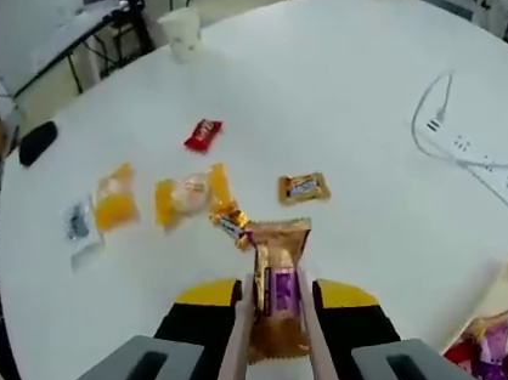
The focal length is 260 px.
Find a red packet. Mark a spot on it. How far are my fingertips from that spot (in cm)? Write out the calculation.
Where the fingertips would meet: at (299, 266), depth ≈ 12.8 cm
Red packet: at (207, 128), depth ≈ 27.6 cm
Forward = object depth − fingertip depth = 27.6 − 12.8 = 14.8 cm
Right of the fingertips ≈ -8.9 cm
Down from the fingertips ≈ -9.2 cm
Distance = √(forward² + right² + down²) = √(14.8² + (-8.9)² + (-9.2)²) = 19.6 cm
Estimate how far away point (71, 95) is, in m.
1.95
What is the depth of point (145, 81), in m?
0.38
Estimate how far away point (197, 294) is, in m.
0.09
